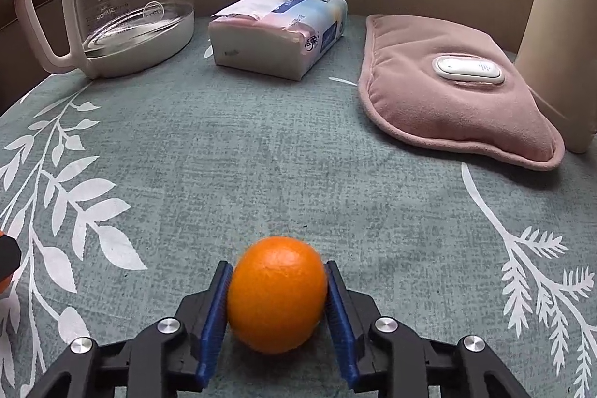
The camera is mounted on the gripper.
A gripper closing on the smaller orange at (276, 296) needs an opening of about thirty-four millimetres.
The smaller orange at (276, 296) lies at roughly ninety-four millimetres from the camera.
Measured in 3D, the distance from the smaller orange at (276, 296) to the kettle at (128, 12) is three hundred twenty-four millimetres.
